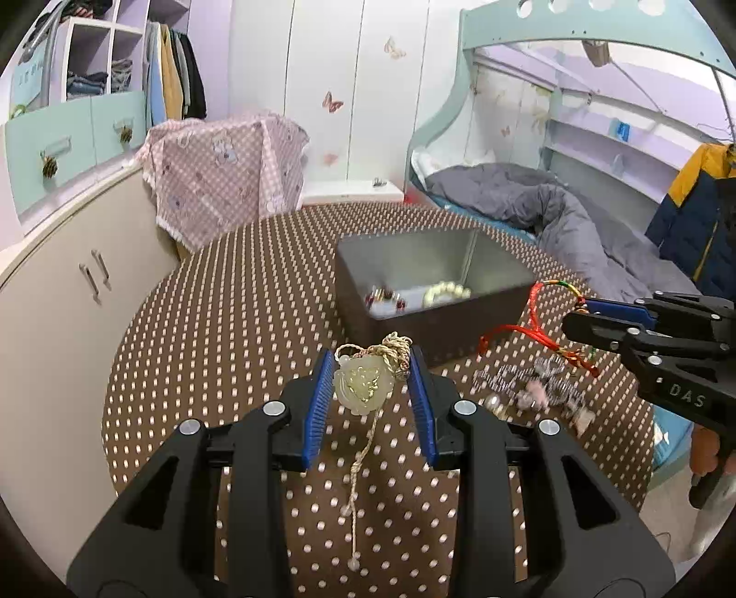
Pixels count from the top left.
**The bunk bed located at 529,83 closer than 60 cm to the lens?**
no

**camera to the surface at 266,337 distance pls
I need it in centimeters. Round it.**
22

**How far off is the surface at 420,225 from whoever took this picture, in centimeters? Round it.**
41

